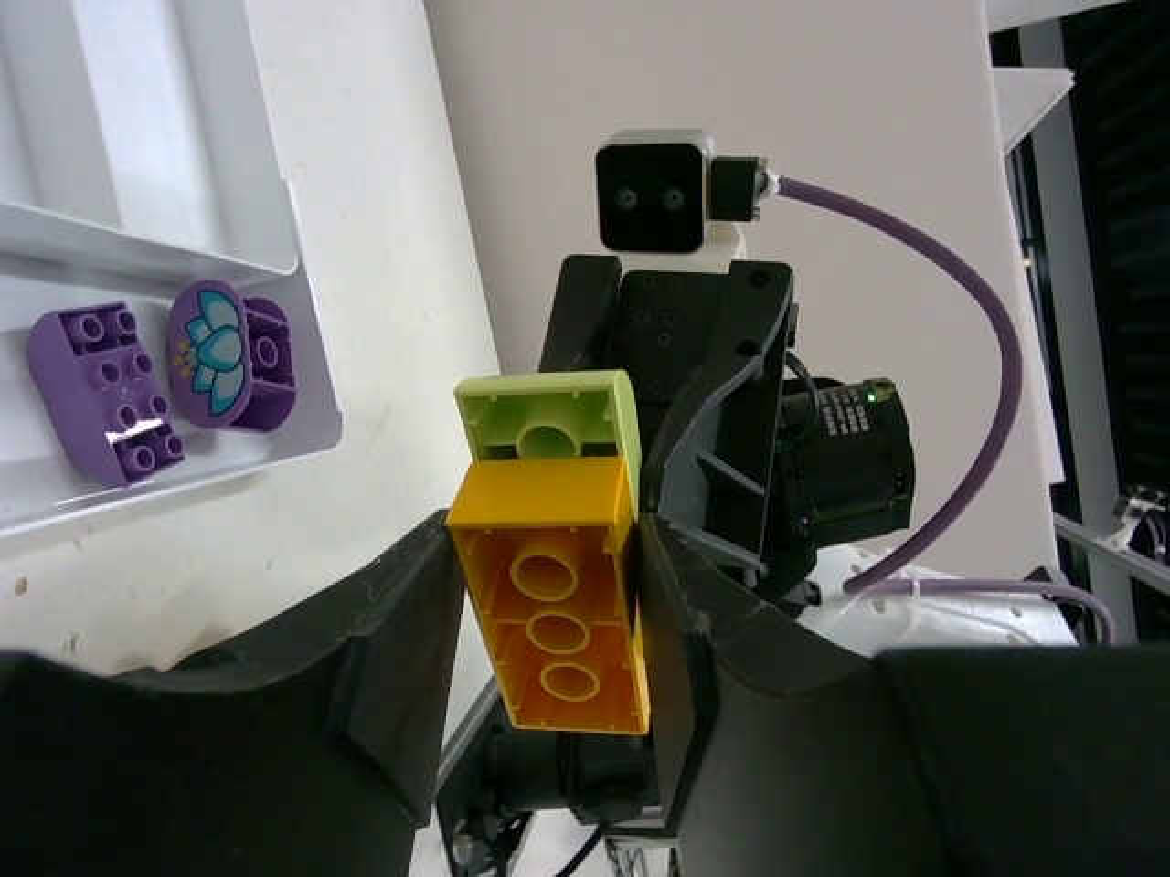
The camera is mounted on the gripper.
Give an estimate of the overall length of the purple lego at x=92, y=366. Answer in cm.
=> around 6 centimeters
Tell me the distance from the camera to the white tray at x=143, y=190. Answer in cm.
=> around 30 centimeters
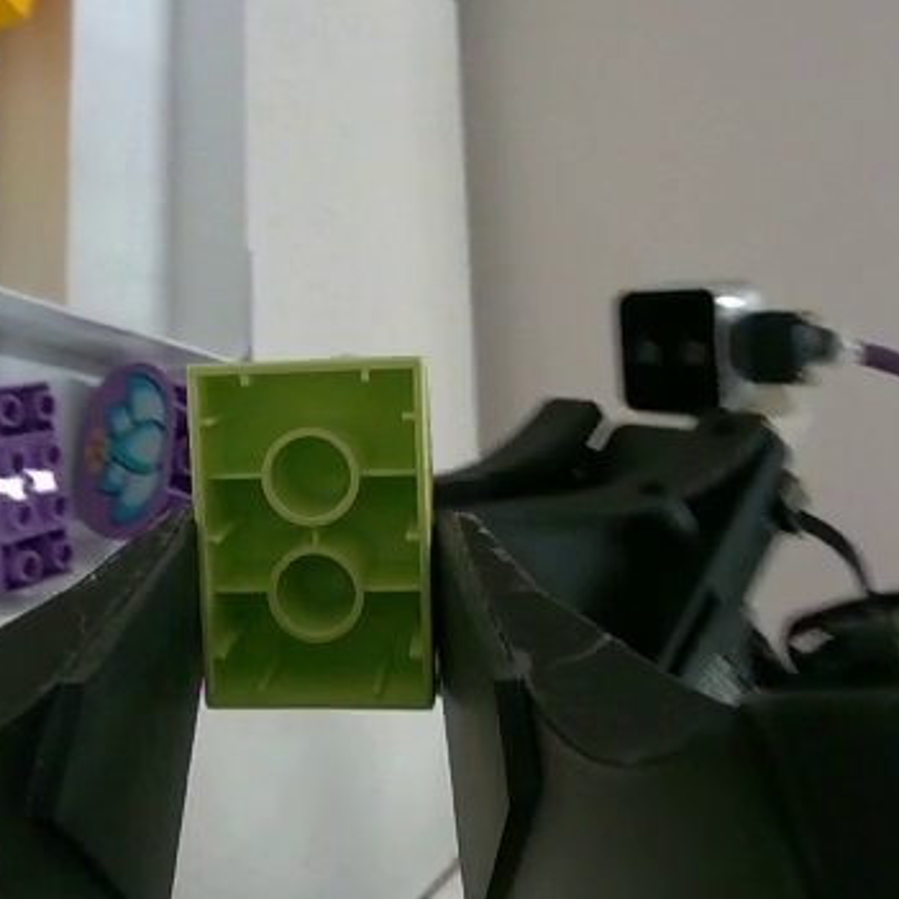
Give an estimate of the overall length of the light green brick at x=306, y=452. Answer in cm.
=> around 5 centimeters
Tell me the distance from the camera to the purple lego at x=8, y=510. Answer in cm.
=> around 30 centimeters
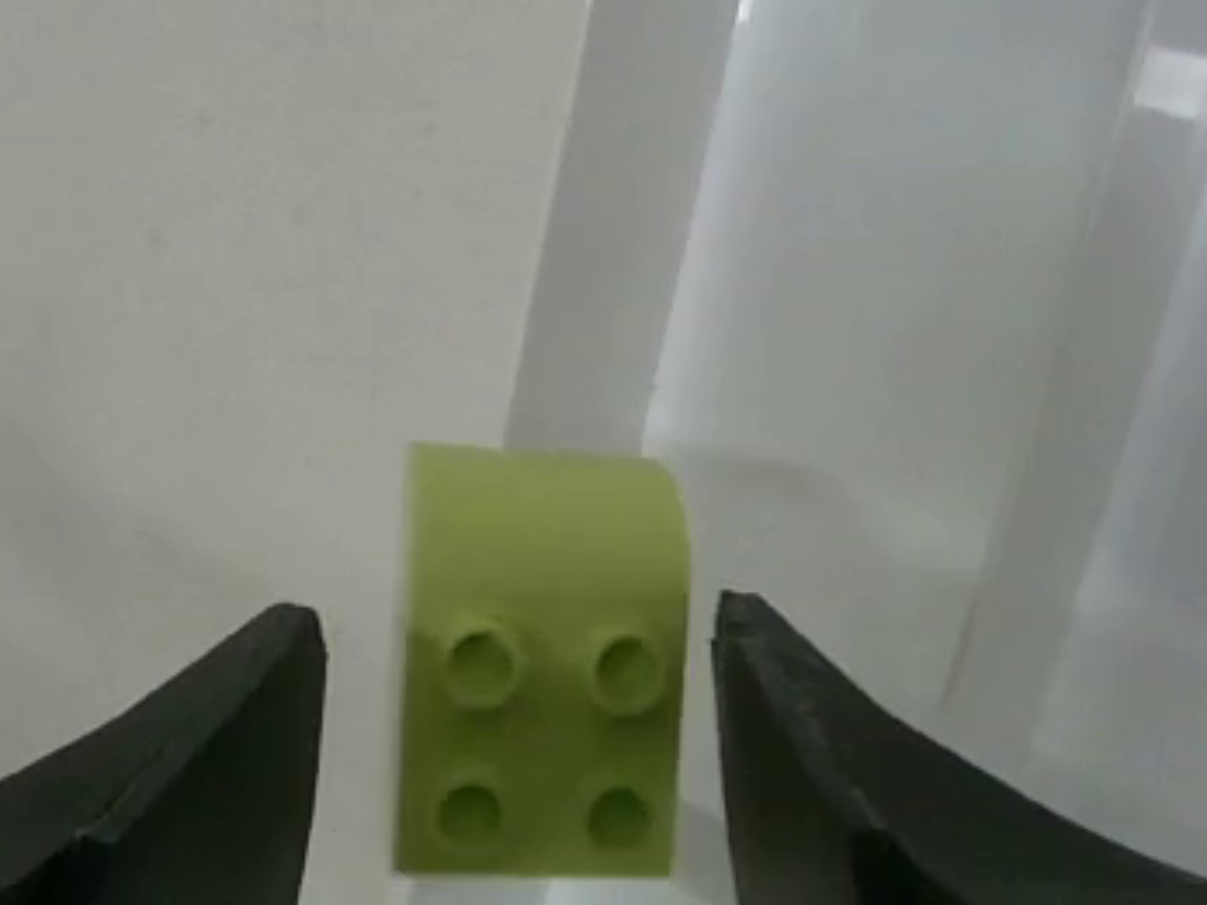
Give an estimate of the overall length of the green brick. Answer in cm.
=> around 5 centimeters
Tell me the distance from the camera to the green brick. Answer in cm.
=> around 15 centimeters
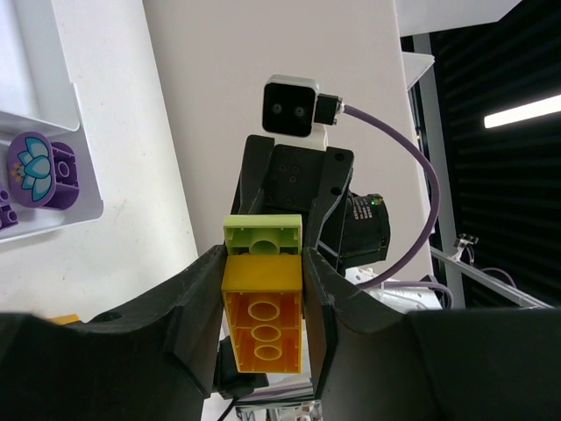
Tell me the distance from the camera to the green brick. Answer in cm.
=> around 15 centimeters
